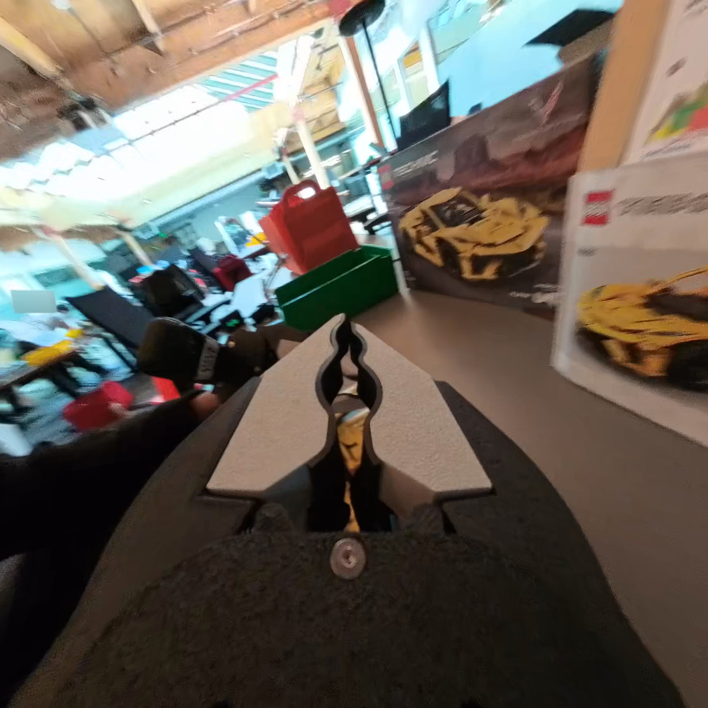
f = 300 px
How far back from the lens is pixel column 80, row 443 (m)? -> 0.412 m
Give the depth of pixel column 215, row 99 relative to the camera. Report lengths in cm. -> 472.2 cm
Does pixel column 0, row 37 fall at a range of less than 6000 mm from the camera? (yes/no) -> yes
